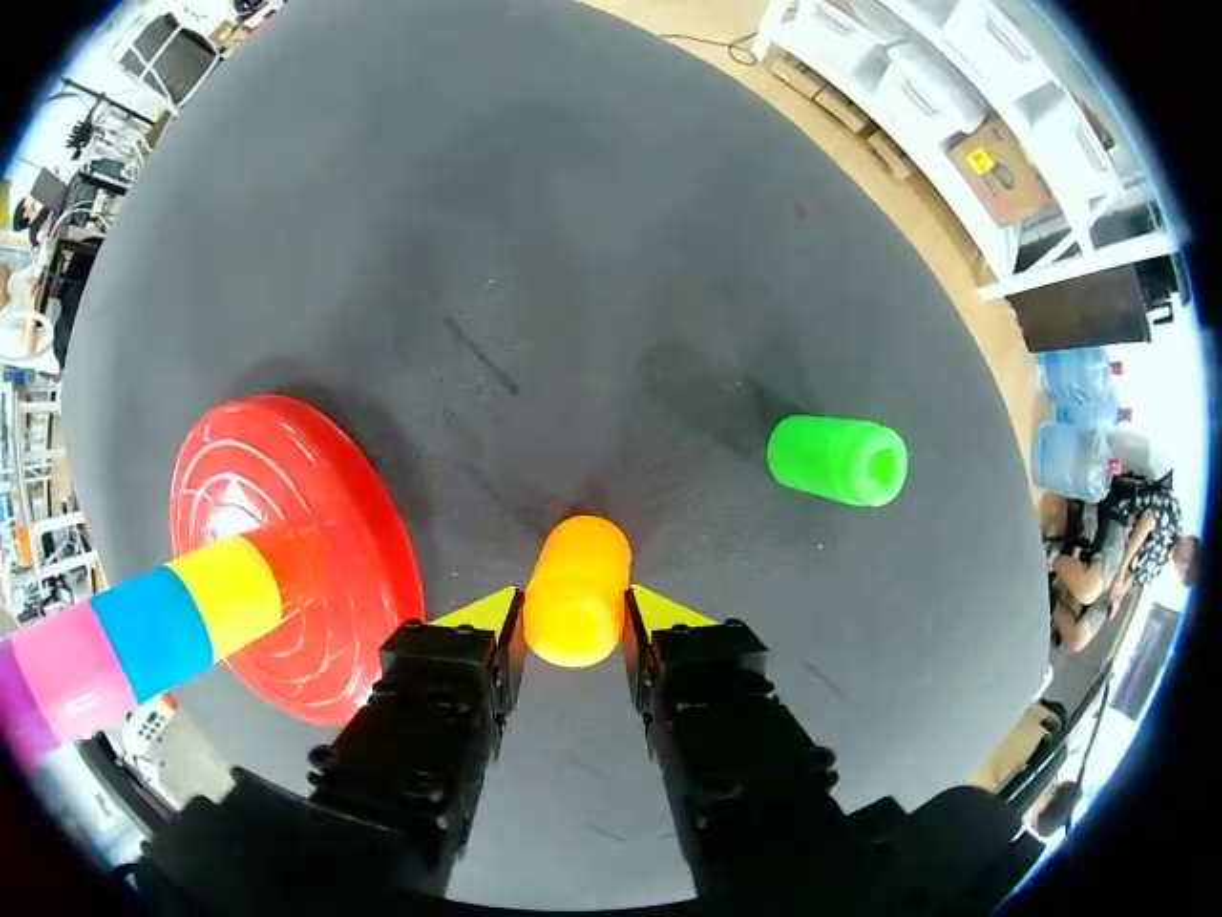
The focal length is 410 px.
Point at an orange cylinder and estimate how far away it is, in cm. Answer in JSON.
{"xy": [577, 591], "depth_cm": 9.5}
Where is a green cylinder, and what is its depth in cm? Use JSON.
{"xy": [839, 461], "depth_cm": 9.6}
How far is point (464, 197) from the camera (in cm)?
13.8
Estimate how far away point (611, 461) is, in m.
0.144
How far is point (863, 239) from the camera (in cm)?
13.1
